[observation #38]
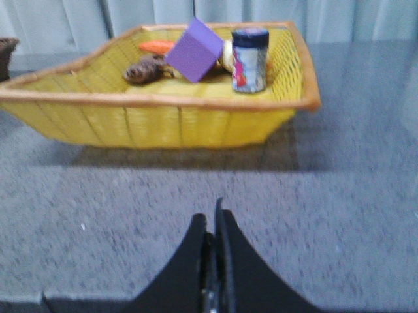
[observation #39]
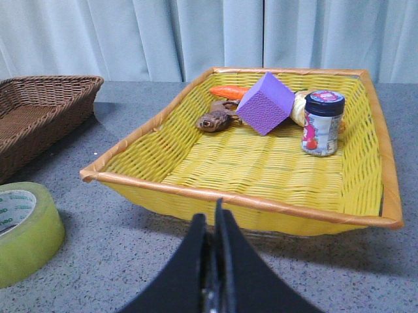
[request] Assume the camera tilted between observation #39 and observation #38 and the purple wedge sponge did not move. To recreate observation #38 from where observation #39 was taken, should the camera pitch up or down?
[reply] down
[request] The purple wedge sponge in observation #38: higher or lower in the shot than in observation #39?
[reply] higher
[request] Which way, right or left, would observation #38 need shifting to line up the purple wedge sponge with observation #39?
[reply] right
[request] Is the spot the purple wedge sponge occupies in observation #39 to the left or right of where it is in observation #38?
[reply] right
